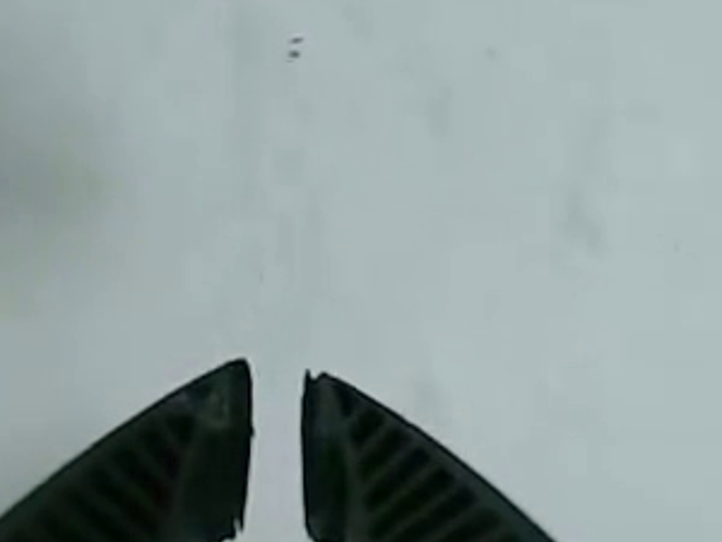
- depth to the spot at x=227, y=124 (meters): 0.16
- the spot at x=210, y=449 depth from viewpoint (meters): 0.12
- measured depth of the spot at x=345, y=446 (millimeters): 120
